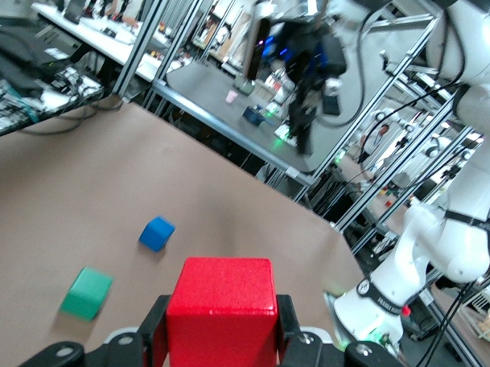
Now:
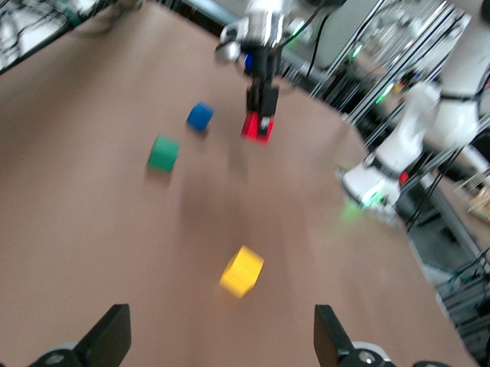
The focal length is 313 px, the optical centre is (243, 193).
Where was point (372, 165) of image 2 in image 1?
[368, 296]
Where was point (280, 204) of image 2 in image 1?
hidden
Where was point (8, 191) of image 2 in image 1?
out of view
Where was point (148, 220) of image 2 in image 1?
out of view
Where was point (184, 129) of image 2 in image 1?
[134, 249]
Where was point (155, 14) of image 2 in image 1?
[136, 115]
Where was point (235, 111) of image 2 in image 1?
[206, 222]
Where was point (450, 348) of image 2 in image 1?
out of view
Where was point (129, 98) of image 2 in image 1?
[69, 209]
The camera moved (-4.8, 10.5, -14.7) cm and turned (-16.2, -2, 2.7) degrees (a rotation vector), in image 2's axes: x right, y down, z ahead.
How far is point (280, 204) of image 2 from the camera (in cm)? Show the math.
Same point in image 1: hidden, so can't triangulate
Estimated depth ≈ 79.5 cm
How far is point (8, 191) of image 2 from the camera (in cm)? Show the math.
Same point in image 1: out of view, so can't triangulate
Estimated depth ≈ 45.3 cm
